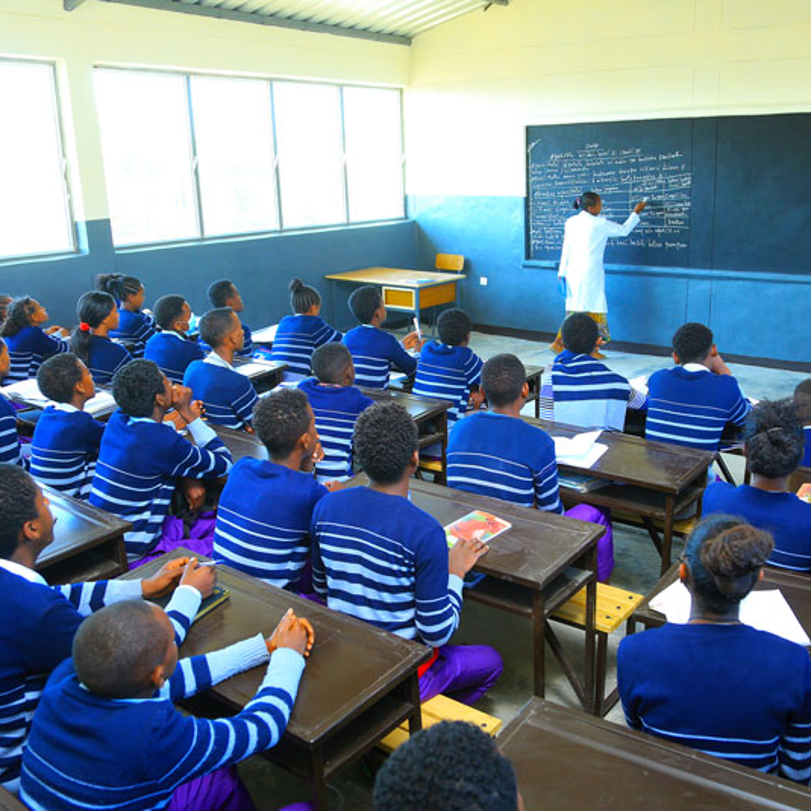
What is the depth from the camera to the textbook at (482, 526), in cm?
256.8
